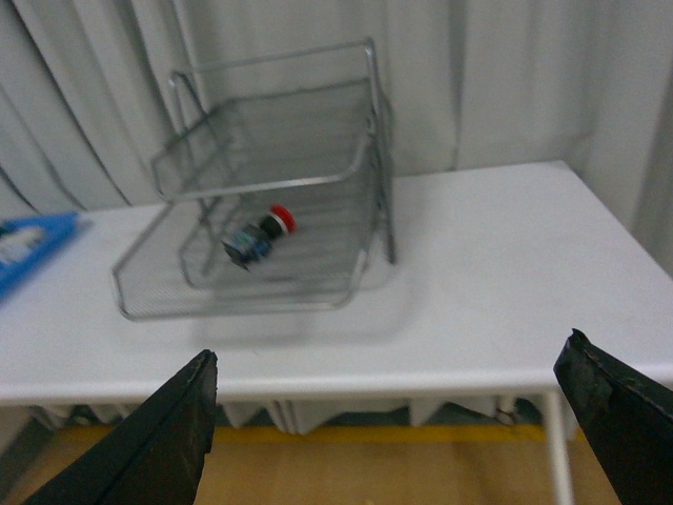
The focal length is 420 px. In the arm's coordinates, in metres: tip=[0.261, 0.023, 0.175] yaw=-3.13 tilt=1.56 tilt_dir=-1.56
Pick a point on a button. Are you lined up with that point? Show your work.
Button: pixel (259, 235)
Spot straight below the gripper: below the image
Gap right in the image ≈ -0.116 m
Gap up in the image ≈ 0.329 m
Image right, in the arm's axes = (cos(yaw), sin(yaw)) = (cos(-3.13), sin(-3.13)) = (-1.000, -0.012)
Image up, in the arm's axes = (-sin(yaw), cos(yaw)) = (0.012, -1.000)
Move = gap right × image right + gap up × image up = -0.116 × (-1.000, -0.012) + 0.329 × (0.012, -1.000) = (0.120, -0.328) m
Goal = tip + move = (0.261, 0.023) + (0.120, -0.328) = (0.381, -0.305) m
Distance to move = √(0.120² + (-0.328)²) = 0.349 m
Lined up (within 0.02 m)? 0.349 ≥ 0.02, so no
